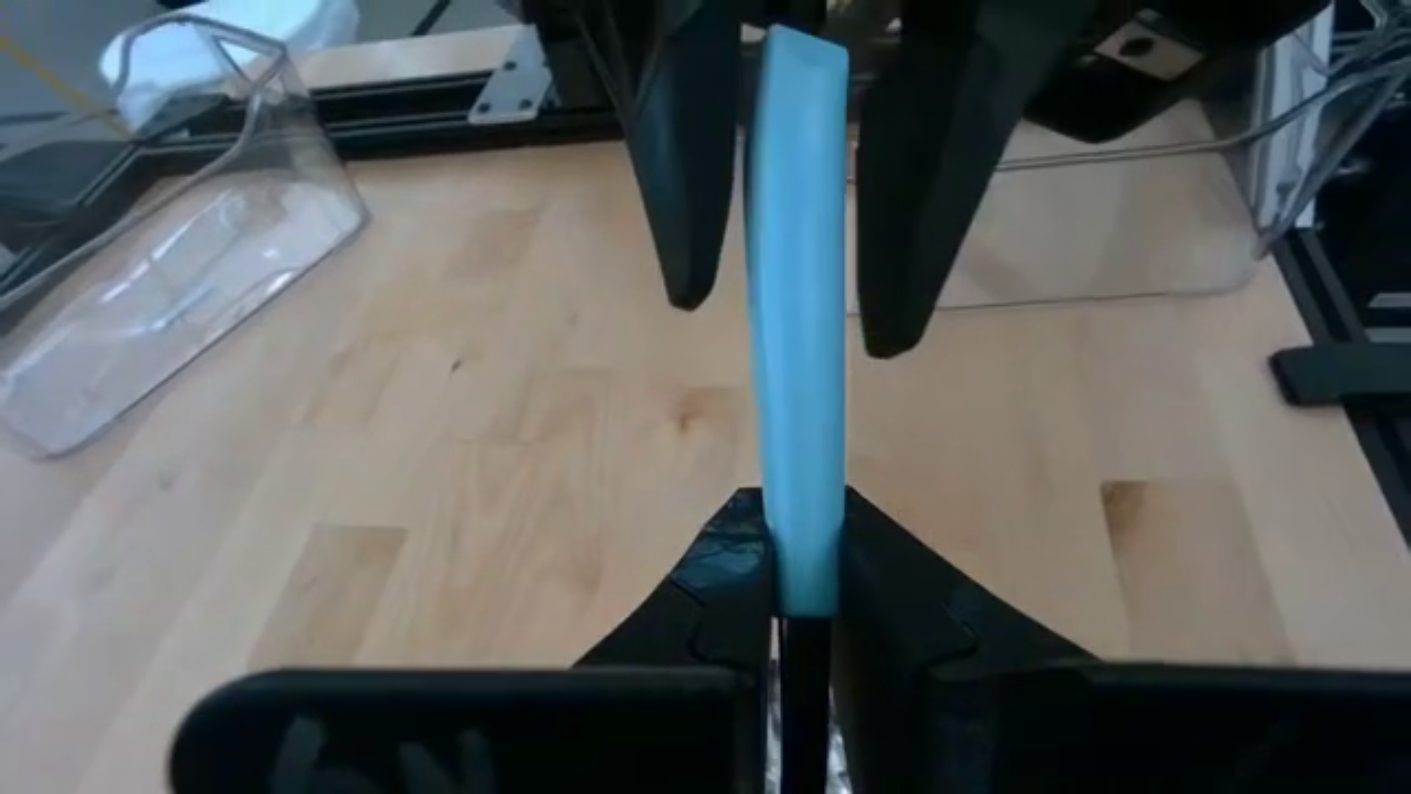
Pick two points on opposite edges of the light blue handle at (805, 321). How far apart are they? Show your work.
Actual size ≈ 1.3 cm
Edge pixels: (749, 321), (842, 322)
Size in pixels = √((842 - 749)² + (322 - 321)²) = 93 px
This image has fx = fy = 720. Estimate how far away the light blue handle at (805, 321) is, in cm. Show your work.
Distance = focal length × actual size / size in pixels = 720 × 1.3 / 93 = 10.1 cm
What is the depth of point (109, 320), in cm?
43.8
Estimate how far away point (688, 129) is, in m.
0.103
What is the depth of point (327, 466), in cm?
34.4
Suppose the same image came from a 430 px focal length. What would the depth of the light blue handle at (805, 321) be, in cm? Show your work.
Distance = focal length × actual size / size in pixels = 430 × 1.3 / 93 = 6.0 cm
